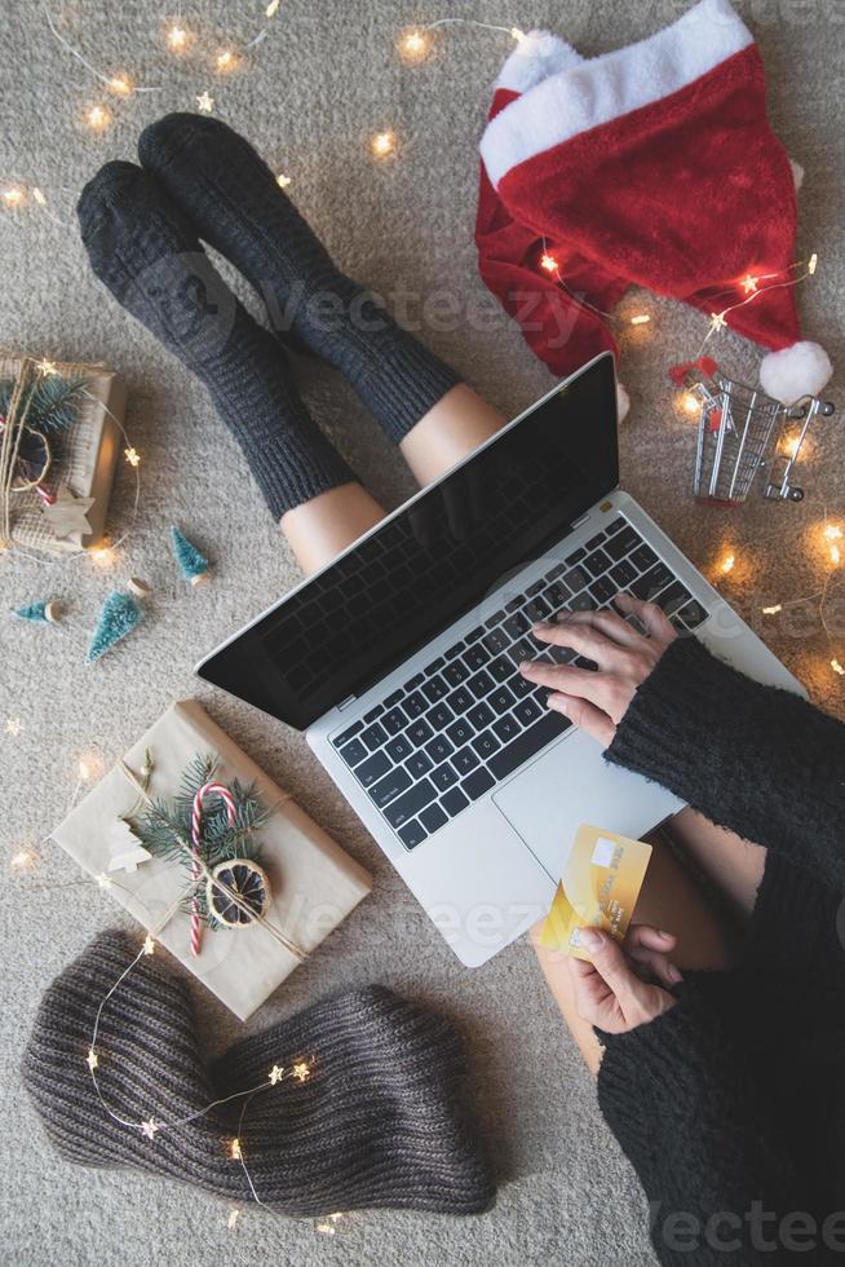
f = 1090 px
Lengthwise, the candy cane at 198,846 comes in at around 5.3 in.
Side to side, the width of the pine sprig at 215,828 is about 3.9 in.
Taking its longest dimension, the gift box at 160,881 measures about 8.5 in.
The pine sprig at 215,828 has a depth from the camera of 34.0 in.
In the real world, the longest dimension of the laptop keyboard is about 10.7 in.
The laptop appears at a camera distance of 31.2 in.
